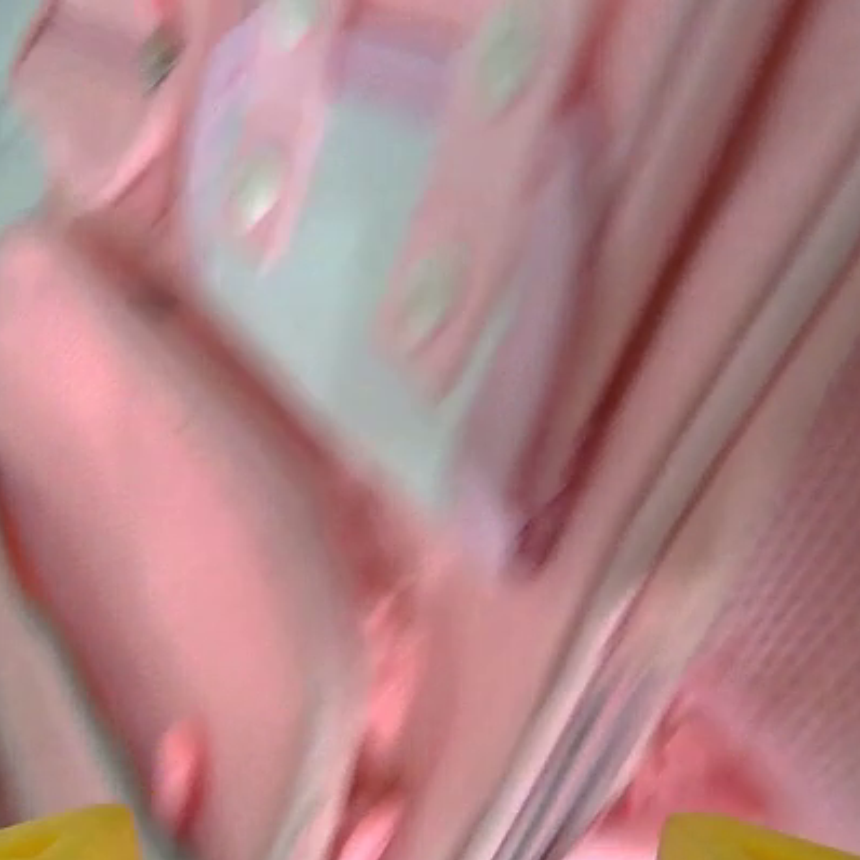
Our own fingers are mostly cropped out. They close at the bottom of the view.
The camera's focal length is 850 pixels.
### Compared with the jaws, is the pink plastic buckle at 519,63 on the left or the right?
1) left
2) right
2

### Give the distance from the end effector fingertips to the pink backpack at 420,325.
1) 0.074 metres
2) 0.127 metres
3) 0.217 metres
1

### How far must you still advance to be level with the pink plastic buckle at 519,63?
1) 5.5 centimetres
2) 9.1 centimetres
1

